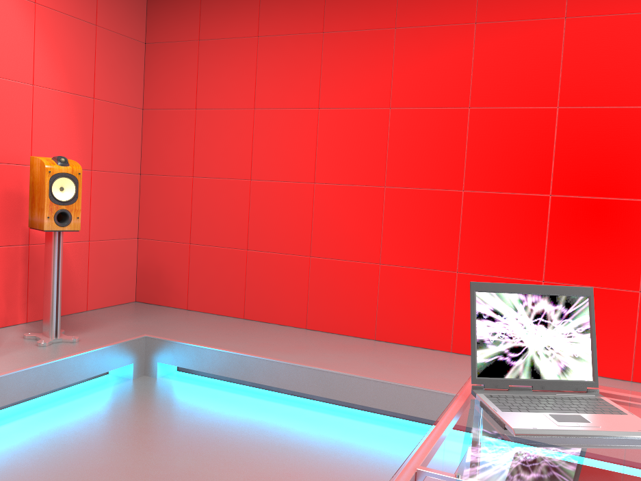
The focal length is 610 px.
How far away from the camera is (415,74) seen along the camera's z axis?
377cm

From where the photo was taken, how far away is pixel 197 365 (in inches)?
141

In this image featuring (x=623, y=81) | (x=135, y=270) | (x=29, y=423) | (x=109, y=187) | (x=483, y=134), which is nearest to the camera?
(x=29, y=423)

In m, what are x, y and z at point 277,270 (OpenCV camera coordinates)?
(-0.30, 0.21, 4.24)

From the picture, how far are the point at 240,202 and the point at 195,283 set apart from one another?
0.73 m

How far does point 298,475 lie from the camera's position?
2.56 m

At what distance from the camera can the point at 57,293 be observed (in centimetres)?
347

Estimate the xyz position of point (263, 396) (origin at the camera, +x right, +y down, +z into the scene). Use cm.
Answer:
(-33, 90, 350)

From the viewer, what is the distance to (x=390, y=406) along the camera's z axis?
3.09 metres

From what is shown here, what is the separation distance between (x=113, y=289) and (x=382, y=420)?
238 centimetres

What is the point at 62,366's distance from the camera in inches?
125

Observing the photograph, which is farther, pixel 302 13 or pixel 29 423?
pixel 302 13

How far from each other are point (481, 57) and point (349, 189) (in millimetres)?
1144

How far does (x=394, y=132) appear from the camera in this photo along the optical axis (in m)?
3.85

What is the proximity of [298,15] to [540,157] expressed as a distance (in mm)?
1856

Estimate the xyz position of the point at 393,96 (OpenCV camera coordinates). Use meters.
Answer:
(0.46, -0.91, 3.84)

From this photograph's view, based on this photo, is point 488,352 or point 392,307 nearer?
point 488,352

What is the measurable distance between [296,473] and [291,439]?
354mm

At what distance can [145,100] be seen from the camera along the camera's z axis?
466 cm

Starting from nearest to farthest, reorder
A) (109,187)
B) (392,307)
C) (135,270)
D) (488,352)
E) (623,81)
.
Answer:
(488,352) < (623,81) < (392,307) < (109,187) < (135,270)

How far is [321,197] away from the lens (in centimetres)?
408

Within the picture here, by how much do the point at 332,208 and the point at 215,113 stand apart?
115 centimetres

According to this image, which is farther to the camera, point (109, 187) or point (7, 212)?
point (109, 187)
